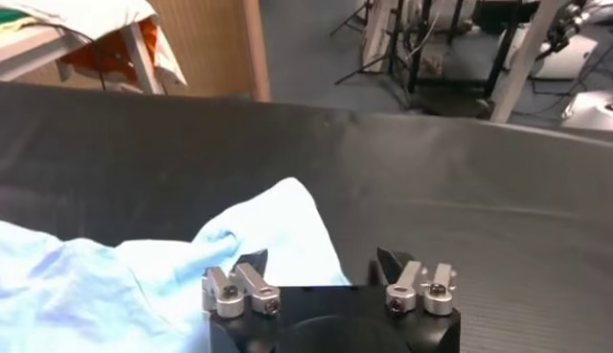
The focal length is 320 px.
distance between pixel (156,268) and the shirt seen at (297,235)	10.9 cm
pixel (485,307)–pixel (174,314) distance	21.5 cm
the shirt seen at (297,235) depth	24.9 cm
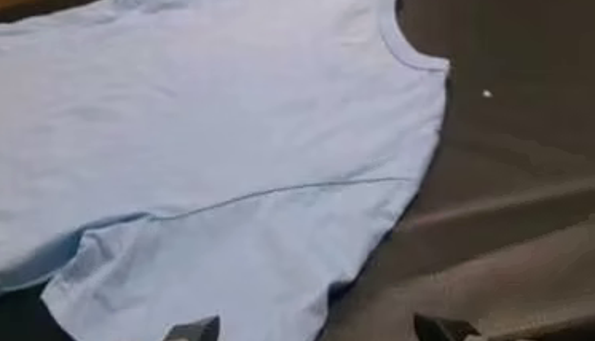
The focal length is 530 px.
distance between pixel (123,161) and pixel (409,324)	23.6 cm
the pale light-blue T-shirt seen at (149,142)–pixel (578,50) distance	34.5 cm
the pale light-blue T-shirt seen at (149,142) depth	39.9 cm
